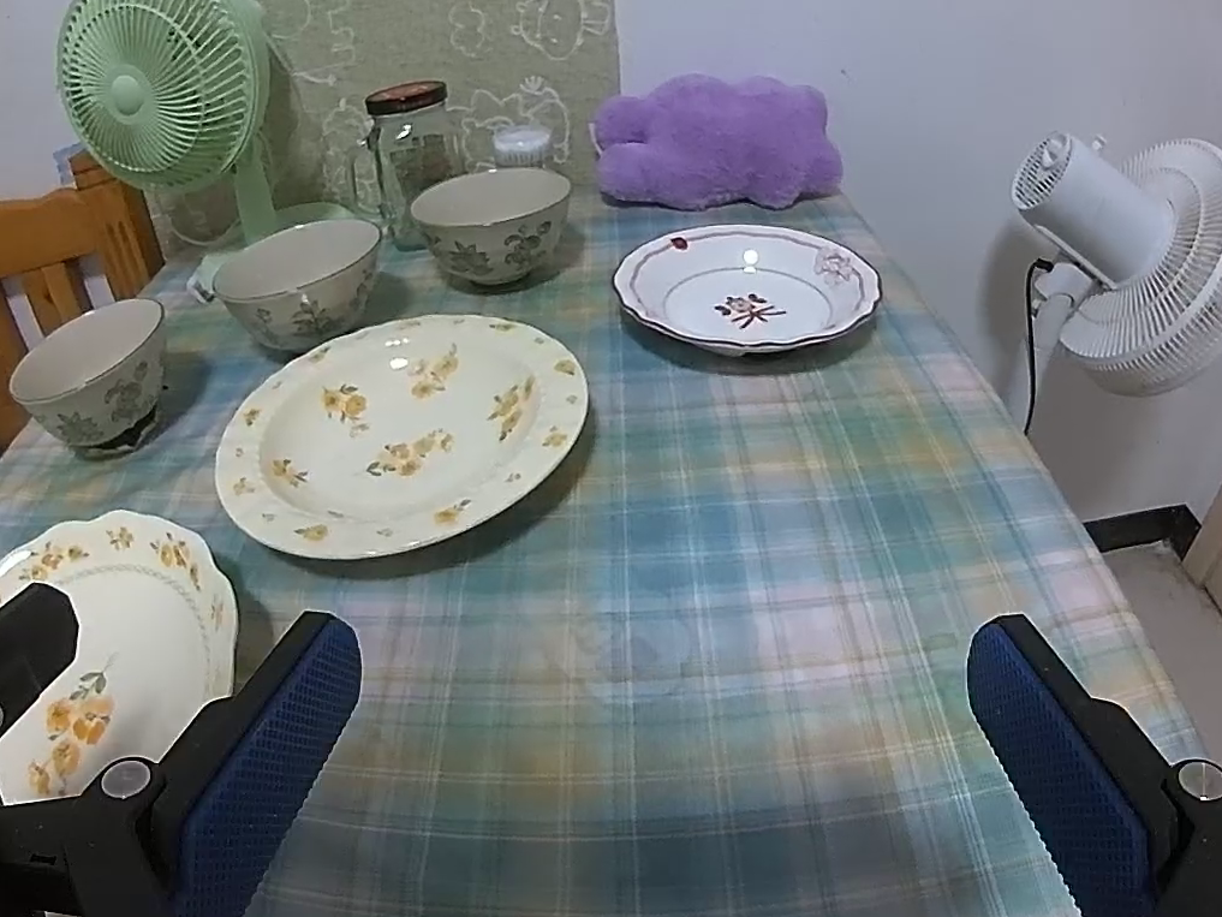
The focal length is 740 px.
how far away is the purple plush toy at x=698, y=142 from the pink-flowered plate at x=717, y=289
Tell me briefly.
Roughly 7.5 in in a straight line.
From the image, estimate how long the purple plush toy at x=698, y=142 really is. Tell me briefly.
Estimated 8.6 in.
